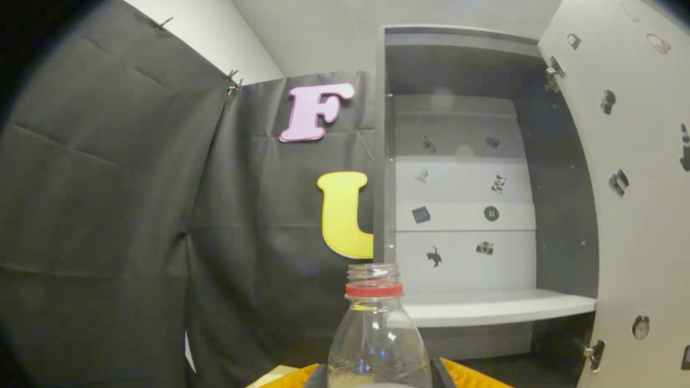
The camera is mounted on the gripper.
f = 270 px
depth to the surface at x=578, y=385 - 8.3 in.
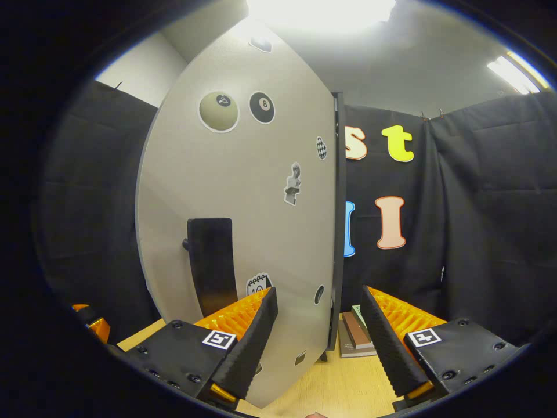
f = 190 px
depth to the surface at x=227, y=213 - 6.5 in.
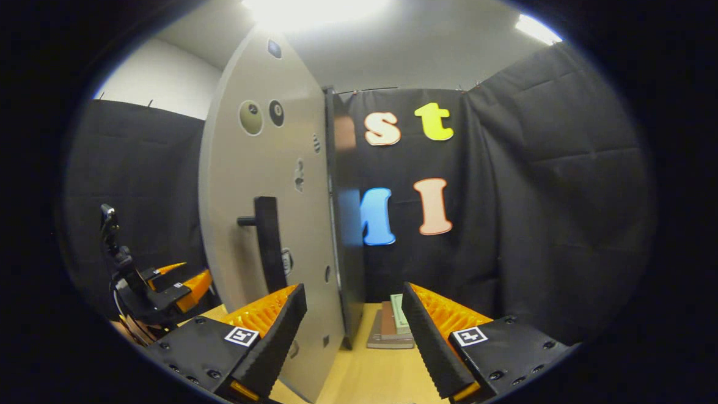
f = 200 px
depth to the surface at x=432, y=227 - 33.0 in.
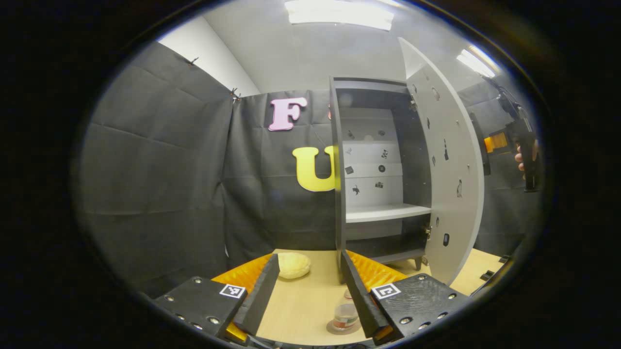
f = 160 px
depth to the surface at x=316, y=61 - 68.4 in.
